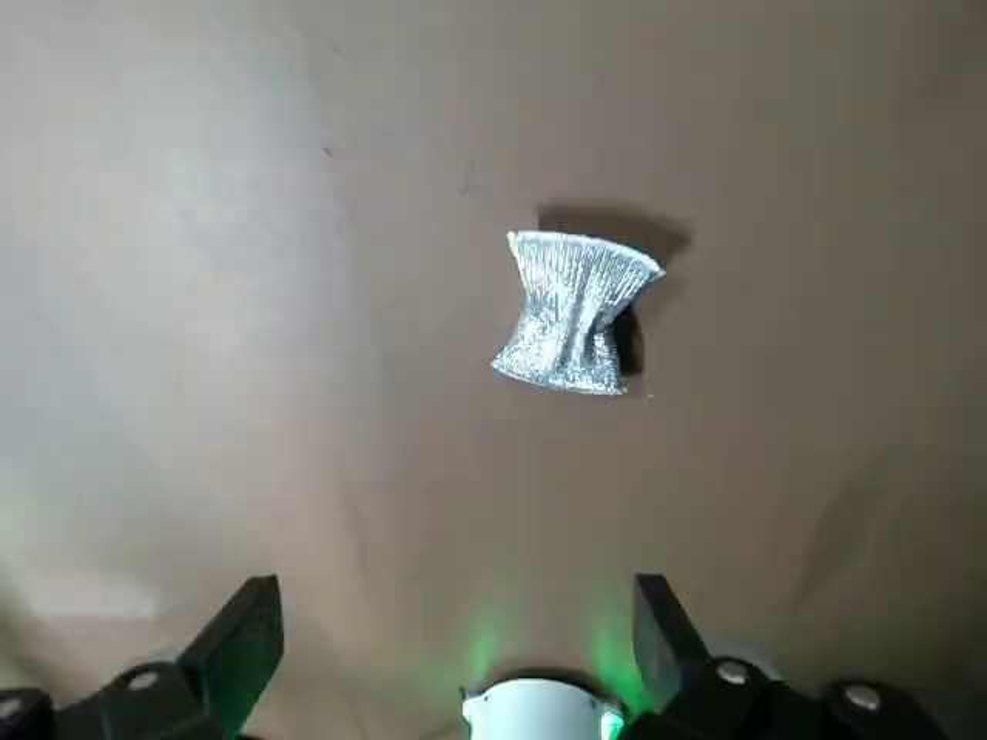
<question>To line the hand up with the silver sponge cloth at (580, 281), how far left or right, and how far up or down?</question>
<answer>right by 5.9 centimeters / up by 8.5 centimeters</answer>
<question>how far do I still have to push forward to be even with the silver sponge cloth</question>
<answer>about 21.9 centimeters</answer>
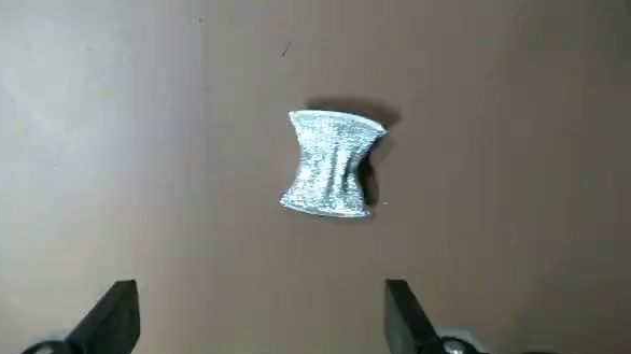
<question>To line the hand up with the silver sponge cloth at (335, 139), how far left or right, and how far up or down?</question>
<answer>right by 5.3 centimeters / up by 2.5 centimeters</answer>
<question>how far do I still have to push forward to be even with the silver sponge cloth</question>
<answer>about 24.9 centimeters</answer>
